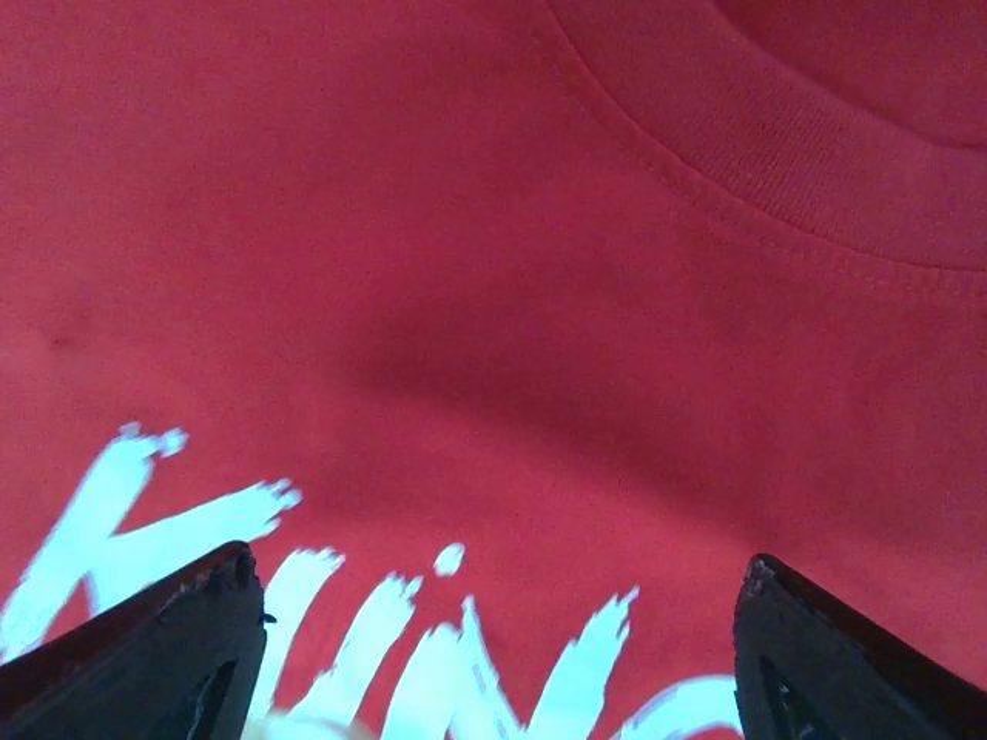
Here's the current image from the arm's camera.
Input: Seen from the camera, is the motion right or left when the hand shifts sideways from where the collar at pixel (741, 154) is to where the lettering at pixel (386, 648) is?
Output: Left.
Input: Hauling the lettering at pixel (386, 648) over to the collar at pixel (741, 154), which side of the lettering at pixel (386, 648) is the leading side, right or left?
Output: Right.
